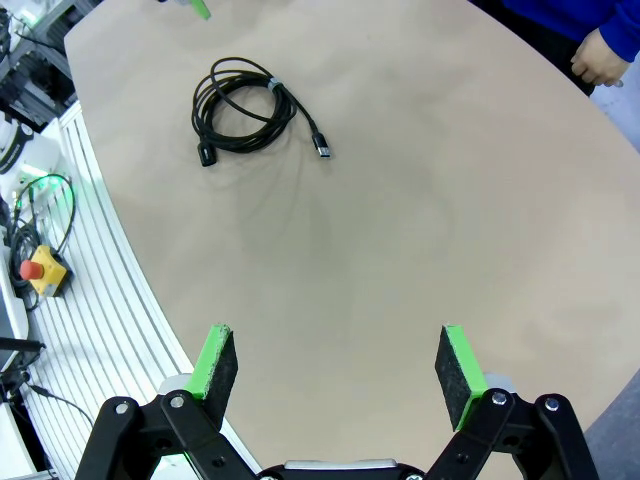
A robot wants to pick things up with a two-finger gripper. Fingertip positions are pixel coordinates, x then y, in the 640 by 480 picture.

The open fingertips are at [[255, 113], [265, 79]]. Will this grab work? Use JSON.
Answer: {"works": false, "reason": "finger_hits_object"}

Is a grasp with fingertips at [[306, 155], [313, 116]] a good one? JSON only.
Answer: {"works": false, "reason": "slips"}

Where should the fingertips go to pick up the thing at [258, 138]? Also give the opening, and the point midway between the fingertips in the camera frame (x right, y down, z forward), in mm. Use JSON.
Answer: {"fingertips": [[224, 126], [254, 103]], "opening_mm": 48, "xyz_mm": [-99, -165, 423]}

